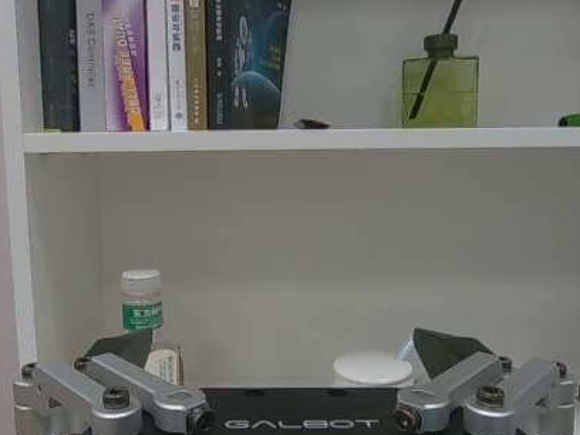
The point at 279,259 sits 78 centimetres from the camera.
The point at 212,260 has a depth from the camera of 77 centimetres.
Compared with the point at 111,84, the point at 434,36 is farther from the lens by 14 centimetres.
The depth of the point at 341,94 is 75 centimetres.
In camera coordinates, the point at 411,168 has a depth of 77 centimetres.
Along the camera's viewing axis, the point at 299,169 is 76 centimetres out.
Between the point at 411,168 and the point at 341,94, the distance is 14 centimetres.
